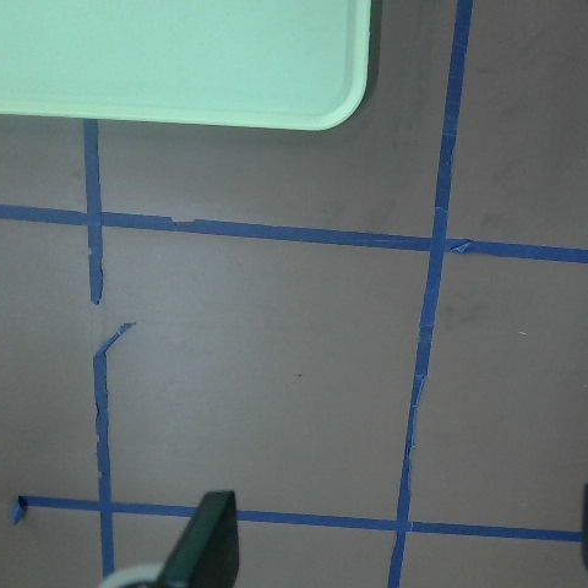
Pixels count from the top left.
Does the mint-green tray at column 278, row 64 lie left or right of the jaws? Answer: left
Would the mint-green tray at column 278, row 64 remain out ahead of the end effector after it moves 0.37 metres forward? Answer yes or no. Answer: no
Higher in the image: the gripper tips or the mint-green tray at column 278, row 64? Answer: the mint-green tray at column 278, row 64
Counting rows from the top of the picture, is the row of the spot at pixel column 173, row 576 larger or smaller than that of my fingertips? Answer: larger
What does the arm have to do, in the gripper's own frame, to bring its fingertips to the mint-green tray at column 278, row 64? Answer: left: 0.070 metres, up: 0.186 metres and forward: 0.231 metres
